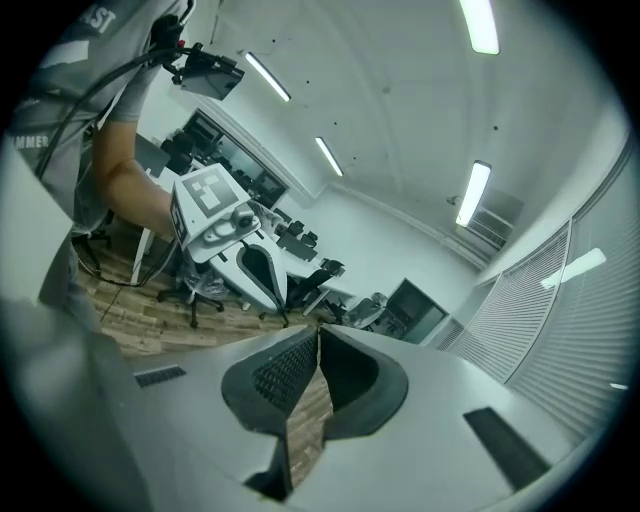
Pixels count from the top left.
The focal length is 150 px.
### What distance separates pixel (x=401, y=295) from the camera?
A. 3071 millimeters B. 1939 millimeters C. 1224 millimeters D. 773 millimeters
A.

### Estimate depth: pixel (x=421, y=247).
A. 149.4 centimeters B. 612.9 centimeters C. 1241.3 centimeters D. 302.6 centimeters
D.

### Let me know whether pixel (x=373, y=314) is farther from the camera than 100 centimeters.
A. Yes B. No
A.

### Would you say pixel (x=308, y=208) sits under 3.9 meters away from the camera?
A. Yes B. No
B.

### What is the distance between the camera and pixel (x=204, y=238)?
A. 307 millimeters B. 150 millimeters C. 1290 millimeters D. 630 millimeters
B.

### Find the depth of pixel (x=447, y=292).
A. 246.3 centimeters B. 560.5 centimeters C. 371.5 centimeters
A.

